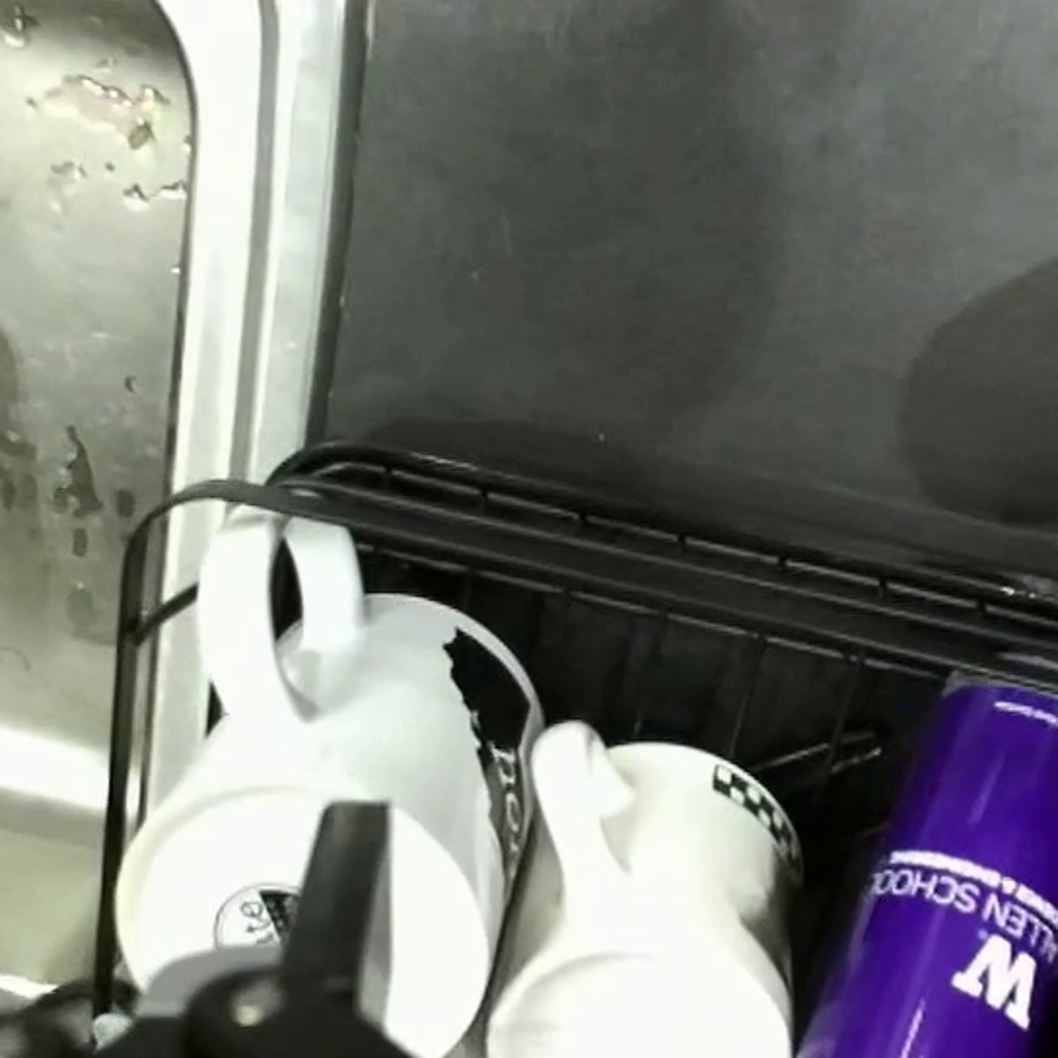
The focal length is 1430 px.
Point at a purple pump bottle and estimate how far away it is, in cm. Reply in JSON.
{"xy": [957, 916], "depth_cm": 31.2}
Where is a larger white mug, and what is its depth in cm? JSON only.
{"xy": [423, 747], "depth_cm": 32.1}
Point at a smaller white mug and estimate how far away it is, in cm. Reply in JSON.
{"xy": [670, 1014], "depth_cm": 32.2}
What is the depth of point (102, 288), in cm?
55.2
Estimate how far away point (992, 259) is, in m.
0.380
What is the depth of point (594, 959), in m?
0.321
